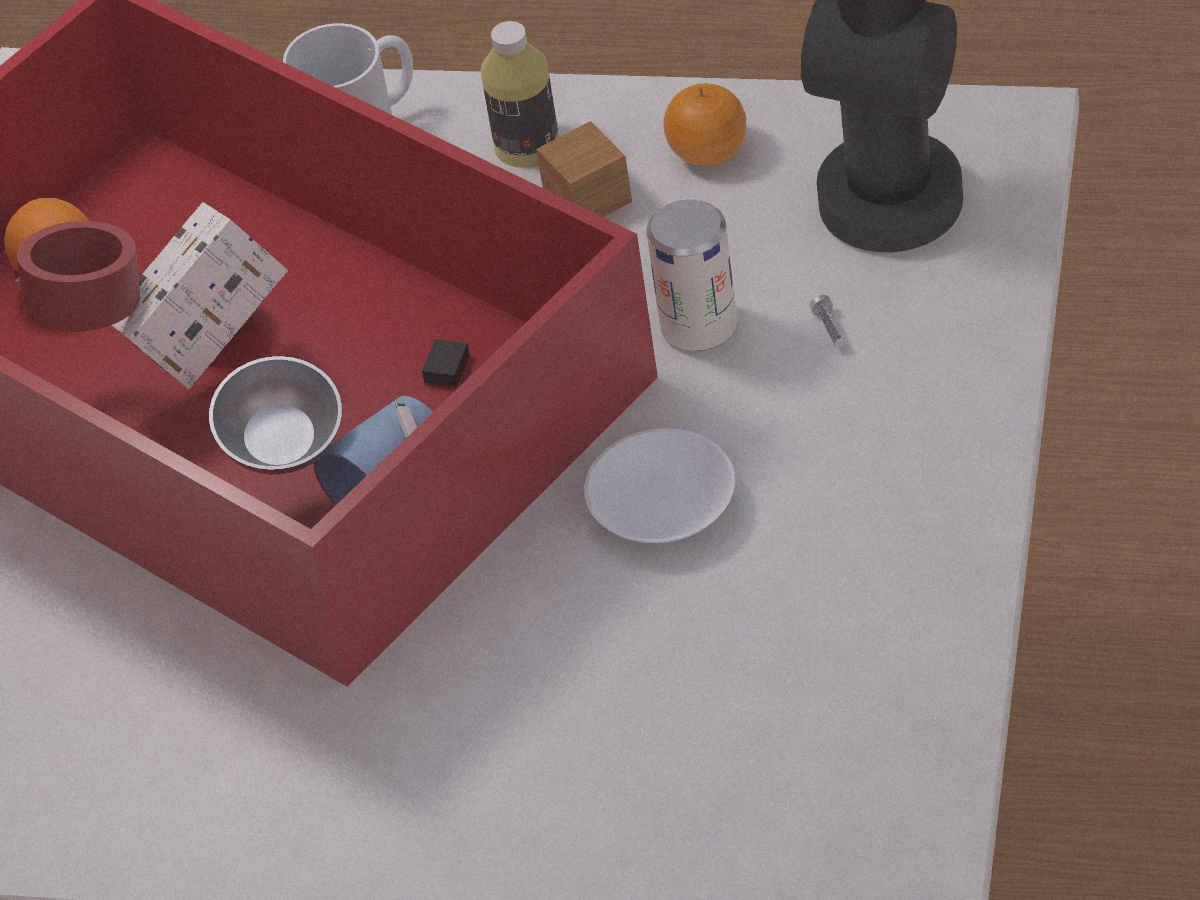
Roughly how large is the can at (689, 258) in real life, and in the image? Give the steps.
Actual size ≈ 13.3 cm
Edge pixels: (682, 200), (701, 350)
Apparent size = √((701 - 682)² + (350 - 200)²) = 151 px
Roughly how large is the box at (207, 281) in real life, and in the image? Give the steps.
Actual size ≈ 13.0 cm
Edge pixels: (146, 354), (247, 234)
Apparent size = √((247 - 146)² + (354 - 234)²) = 157 px
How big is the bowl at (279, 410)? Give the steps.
Actual size ≈ 10.3 cm
Edge pixels: (231, 459), (320, 370)
Apparent size = √((320 - 231)² + (459 - 370)²) = 126 px
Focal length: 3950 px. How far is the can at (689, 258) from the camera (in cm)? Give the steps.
Depth = focal length · actual size / apparent size = 3950 · 13.3 / 151 = 347.9 cm
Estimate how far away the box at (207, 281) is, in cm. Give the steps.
Depth = focal length · actual size / apparent size = 3950 · 13.0 / 157 = 327.1 cm
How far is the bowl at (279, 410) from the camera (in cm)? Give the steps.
Depth = focal length · actual size / apparent size = 3950 · 10.3 / 126 = 322.9 cm
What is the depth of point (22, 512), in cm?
329.5
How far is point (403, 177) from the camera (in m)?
3.35
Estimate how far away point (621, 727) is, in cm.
307.1
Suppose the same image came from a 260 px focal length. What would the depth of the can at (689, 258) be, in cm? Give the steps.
Depth = focal length · actual size / apparent size = 260 · 13.3 / 151 = 22.9 cm
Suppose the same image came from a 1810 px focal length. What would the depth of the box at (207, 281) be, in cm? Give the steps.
Depth = focal length · actual size / apparent size = 1810 · 13.0 / 157 = 149.9 cm
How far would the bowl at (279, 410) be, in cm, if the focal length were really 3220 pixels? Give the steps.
Depth = focal length · actual size / apparent size = 3220 · 10.3 / 126 = 263.2 cm
